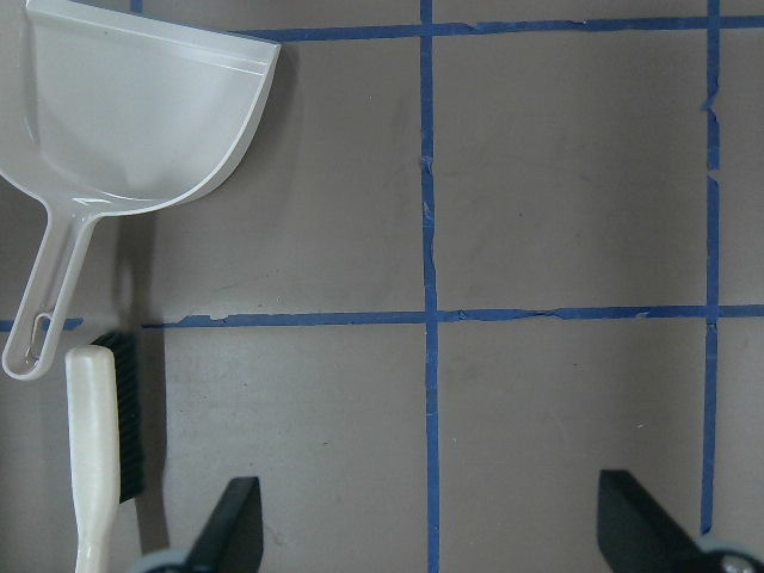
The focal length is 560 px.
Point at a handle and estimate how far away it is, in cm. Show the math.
Location: (41, 316)
Opposite edges: (21, 379), (72, 213)
Size in pixels = √((72 − 21)² + (379 − 213)²) = 174 px
Real size ≈ 12.4 cm
Distance = focal length × real size ÷ size in pixels = 560 × 12.4 ÷ 174 = 39.9 cm
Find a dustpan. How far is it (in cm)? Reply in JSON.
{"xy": [131, 112], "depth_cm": 46.4}
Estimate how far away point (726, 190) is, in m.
0.458
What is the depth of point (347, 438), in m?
0.482
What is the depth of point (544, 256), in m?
0.466
